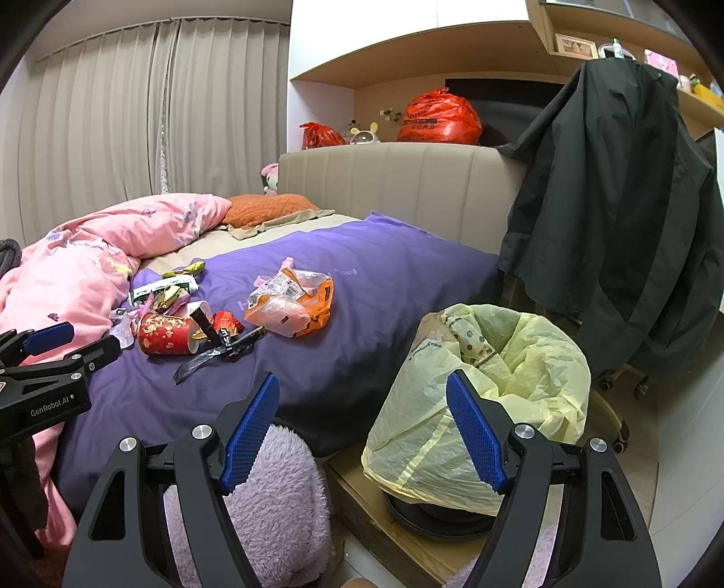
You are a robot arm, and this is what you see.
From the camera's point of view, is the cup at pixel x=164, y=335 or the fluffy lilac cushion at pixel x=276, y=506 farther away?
It would be the cup.
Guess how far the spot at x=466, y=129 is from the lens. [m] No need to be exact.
It's roughly 0.86 meters from the lens.
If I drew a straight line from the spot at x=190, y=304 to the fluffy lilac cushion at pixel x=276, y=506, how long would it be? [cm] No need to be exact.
That's roughly 35 centimeters.
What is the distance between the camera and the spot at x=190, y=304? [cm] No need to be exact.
Close to 41 centimeters.
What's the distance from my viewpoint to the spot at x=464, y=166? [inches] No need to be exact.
Around 31 inches.
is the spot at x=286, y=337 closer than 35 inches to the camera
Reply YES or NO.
YES
